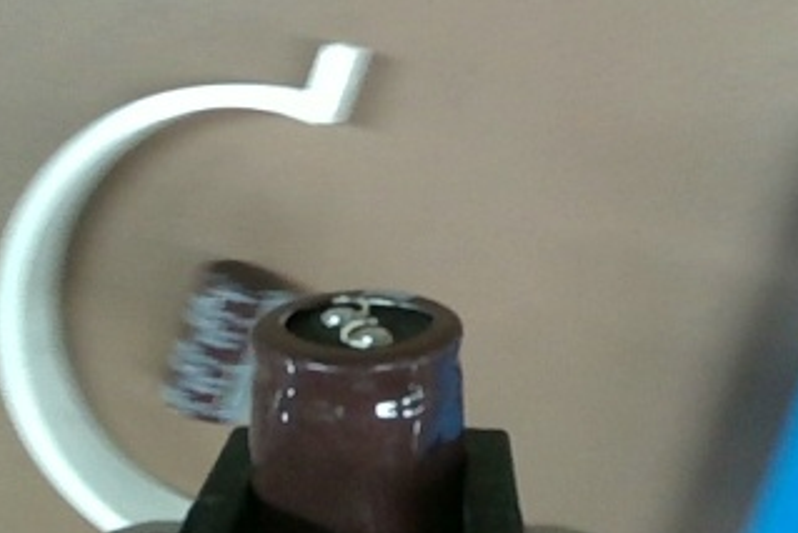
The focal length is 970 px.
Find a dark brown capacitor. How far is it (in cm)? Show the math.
Pixel: (358, 376)
Opposite edges: (262, 518), (460, 515)
Size in the image = sqrt((460 - 262)**2 + (518 - 515)**2) = 198 px
Real size ~ 2.8 cm
Distance from the camera = focal length * real size / size in the image = 970 * 2.8 / 198 = 13.7 cm
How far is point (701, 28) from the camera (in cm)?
30.2
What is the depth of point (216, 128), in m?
0.326
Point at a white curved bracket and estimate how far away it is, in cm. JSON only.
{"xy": [71, 446], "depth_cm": 32.8}
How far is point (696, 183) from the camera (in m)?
0.308
